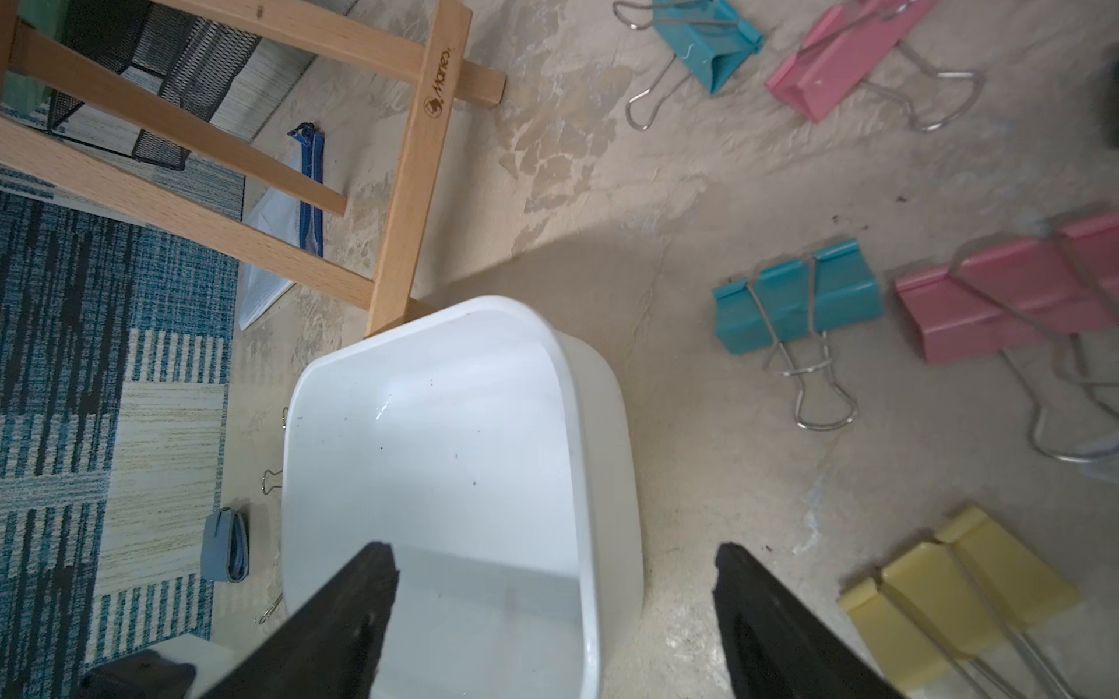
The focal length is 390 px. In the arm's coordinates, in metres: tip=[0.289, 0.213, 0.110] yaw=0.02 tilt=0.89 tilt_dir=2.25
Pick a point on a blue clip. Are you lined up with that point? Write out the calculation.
Blue clip: at (848, 299)
Going straight down, the gripper lands at: (690, 509)
Offset right in the image ~ 0.065 m
Offset up in the image ~ 0.071 m
Image right, in the arm's axes = (cos(yaw), sin(yaw)) = (cos(0.02), sin(0.02)) = (1.000, 0.020)
Image up, in the arm's axes = (-sin(yaw), cos(yaw)) = (-0.020, 1.000)
Move = offset right * image right + offset up * image up = 0.065 * (1.000, 0.020) + 0.071 * (-0.020, 1.000) = (0.064, 0.072) m
New position = tip + move = (0.289, 0.213) + (0.064, 0.072) = (0.353, 0.285) m
Distance to move = sqrt(0.064**2 + 0.072**2) = 0.096 m
Lined up (within 0.02 m)? 0.096 >= 0.02, so no
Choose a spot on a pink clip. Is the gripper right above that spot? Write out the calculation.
Pink clip: at (953, 311)
Going straight down, the gripper lands at: (690, 509)
Offset right in the image ~ 0.089 m
Offset up in the image ~ 0.063 m
Image right, in the arm's axes = (cos(yaw), sin(yaw)) = (cos(0.02), sin(0.02)) = (1.000, 0.020)
Image up, in the arm's axes = (-sin(yaw), cos(yaw)) = (-0.020, 1.000)
Move = offset right * image right + offset up * image up = 0.089 * (1.000, 0.020) + 0.063 * (-0.020, 1.000) = (0.088, 0.065) m
New position = tip + move = (0.289, 0.213) + (0.088, 0.065) = (0.377, 0.278) m
Distance to move = sqrt(0.088**2 + 0.065**2) = 0.109 m
Lined up (within 0.02 m)? 0.109 >= 0.02, so no
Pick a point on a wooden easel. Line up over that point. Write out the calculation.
Wooden easel: at (433, 66)
Going straight down, the gripper lands at: (690, 509)
Offset right in the image ~ -0.107 m
Offset up in the image ~ 0.220 m
Image right, in the arm's axes = (cos(yaw), sin(yaw)) = (cos(0.02), sin(0.02)) = (1.000, 0.020)
Image up, in the arm's axes = (-sin(yaw), cos(yaw)) = (-0.020, 1.000)
Move = offset right * image right + offset up * image up = -0.107 * (1.000, 0.020) + 0.220 * (-0.020, 1.000) = (-0.111, 0.218) m
New position = tip + move = (0.289, 0.213) + (-0.111, 0.218) = (0.178, 0.431) m
Distance to move = sqrt((-0.111)**2 + 0.218**2) = 0.245 m
Lined up before moving (within 0.02 m)? 0.245 >= 0.02, so no
